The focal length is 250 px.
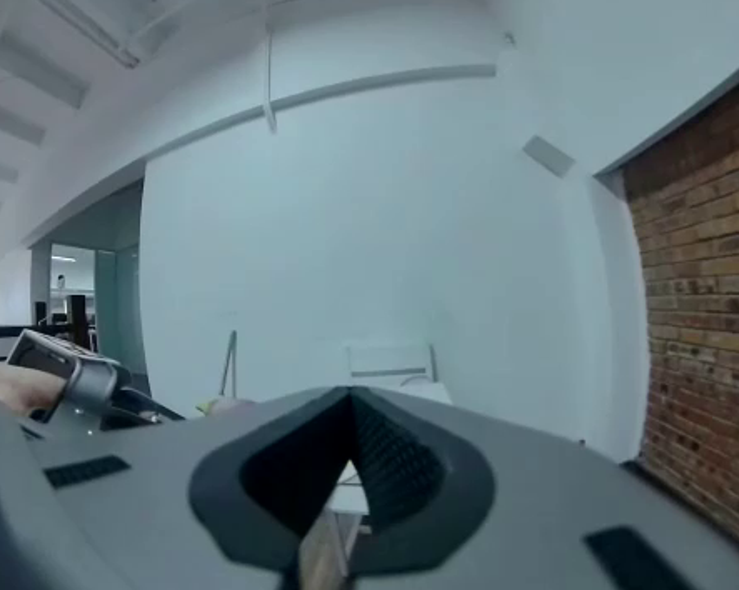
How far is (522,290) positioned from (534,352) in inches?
10.62

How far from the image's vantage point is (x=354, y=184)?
105.8 centimetres

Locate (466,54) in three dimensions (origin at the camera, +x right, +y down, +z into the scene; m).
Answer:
(0.536, -1.233, 0.923)

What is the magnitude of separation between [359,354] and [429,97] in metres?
1.262

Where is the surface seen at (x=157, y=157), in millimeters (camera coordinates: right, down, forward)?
(-1441, -895, 1216)

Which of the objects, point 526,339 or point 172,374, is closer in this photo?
point 526,339

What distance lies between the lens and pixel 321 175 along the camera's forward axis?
1.076 meters

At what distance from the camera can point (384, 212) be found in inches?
41.12

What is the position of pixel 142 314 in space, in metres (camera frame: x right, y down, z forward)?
(-1.401, 0.165, 1.239)

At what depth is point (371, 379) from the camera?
104.1 centimetres

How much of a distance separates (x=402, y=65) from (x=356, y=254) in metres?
1.010

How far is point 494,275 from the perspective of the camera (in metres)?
0.997

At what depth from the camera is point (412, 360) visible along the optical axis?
40.03 inches

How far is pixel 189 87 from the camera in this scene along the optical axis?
112.2cm

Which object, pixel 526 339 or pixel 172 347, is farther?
pixel 172 347

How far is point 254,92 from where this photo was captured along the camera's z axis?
105.9 cm

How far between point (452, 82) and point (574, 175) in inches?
29.49

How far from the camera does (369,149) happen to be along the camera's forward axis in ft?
3.432

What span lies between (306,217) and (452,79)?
3.442 ft

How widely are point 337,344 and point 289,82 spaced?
139.2 cm

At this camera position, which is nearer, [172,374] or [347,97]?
[347,97]
